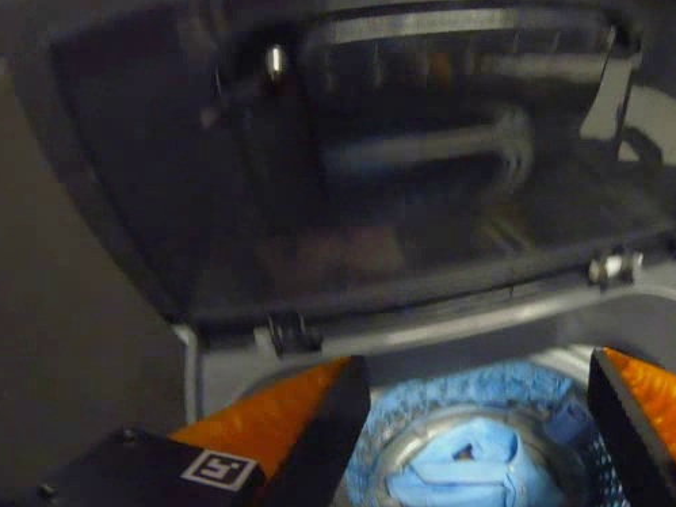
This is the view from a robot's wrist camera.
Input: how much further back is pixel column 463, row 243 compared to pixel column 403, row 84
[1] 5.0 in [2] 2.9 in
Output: 2
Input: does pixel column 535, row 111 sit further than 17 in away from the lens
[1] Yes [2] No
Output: 2
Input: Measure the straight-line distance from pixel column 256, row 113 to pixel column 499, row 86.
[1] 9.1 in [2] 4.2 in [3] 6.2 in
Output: 2
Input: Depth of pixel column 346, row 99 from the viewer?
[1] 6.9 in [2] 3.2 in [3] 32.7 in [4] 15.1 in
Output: 1
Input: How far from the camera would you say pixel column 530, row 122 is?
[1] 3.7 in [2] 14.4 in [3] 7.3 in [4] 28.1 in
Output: 3
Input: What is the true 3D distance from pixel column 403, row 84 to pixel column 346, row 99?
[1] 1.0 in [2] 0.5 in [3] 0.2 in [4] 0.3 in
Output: 1
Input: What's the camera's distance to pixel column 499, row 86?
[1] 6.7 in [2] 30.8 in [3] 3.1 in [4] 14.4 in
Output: 1
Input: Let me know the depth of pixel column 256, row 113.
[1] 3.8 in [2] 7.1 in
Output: 2
